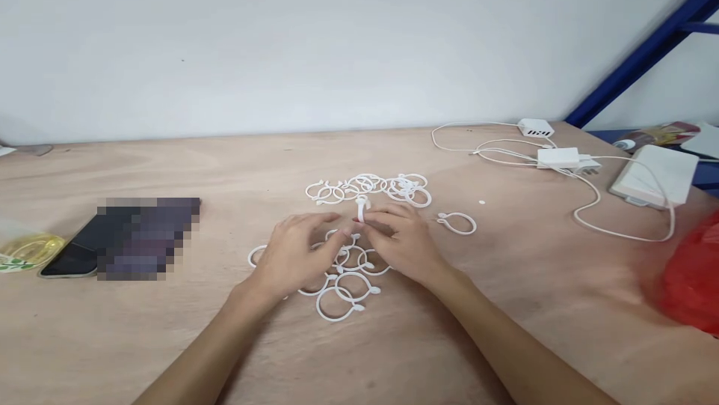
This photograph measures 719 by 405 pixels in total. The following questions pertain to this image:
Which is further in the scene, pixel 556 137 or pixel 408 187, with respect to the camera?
pixel 556 137

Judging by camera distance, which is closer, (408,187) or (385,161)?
(408,187)

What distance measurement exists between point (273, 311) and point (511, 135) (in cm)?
67.4

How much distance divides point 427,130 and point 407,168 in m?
0.20

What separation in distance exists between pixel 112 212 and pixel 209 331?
1.018 feet

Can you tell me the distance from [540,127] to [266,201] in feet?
2.19

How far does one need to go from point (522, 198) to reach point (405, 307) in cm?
32.0

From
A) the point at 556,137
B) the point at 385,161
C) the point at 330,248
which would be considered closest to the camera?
the point at 330,248

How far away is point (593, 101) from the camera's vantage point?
1.990 feet

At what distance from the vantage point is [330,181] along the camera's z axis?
1.400 ft

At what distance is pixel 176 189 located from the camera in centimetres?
38.2

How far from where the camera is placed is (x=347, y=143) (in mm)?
522

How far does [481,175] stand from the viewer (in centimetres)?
47.5

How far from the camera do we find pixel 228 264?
0.994 ft

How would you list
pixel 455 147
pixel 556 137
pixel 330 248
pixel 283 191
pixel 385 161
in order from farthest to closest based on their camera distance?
pixel 556 137 → pixel 455 147 → pixel 385 161 → pixel 283 191 → pixel 330 248

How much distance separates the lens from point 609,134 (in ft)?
2.15

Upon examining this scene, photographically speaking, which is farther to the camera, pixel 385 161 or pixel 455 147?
pixel 455 147

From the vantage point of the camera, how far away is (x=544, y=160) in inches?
19.00

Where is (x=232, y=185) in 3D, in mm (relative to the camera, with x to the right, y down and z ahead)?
(-238, -41, 401)

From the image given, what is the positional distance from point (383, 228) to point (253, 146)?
0.39m

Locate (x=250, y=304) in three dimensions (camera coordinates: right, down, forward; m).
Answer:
(-0.099, 0.120, 0.209)

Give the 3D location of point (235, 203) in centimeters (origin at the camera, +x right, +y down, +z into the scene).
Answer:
(-21.5, 0.3, 37.7)

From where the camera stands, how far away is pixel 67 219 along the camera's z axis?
0.32 metres
